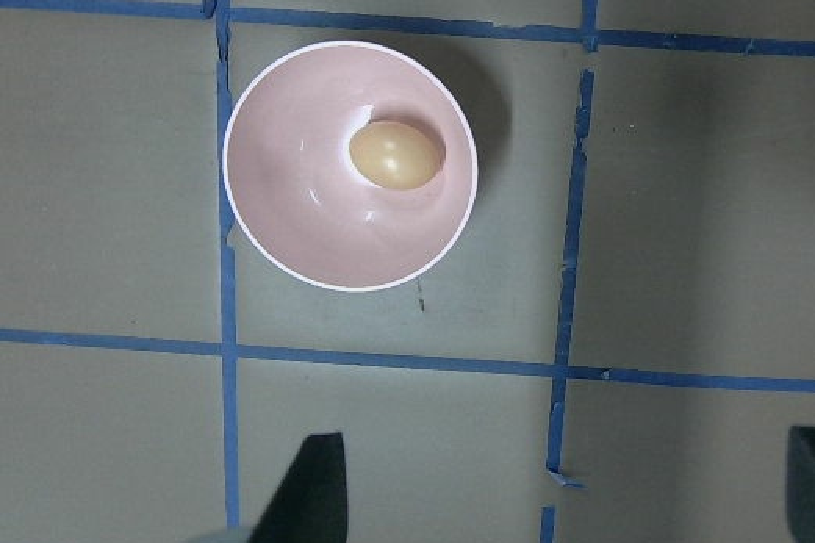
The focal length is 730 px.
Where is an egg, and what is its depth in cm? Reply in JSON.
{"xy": [394, 155], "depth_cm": 45.2}
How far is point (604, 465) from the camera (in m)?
0.541
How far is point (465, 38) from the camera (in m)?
0.475
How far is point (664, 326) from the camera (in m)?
0.516
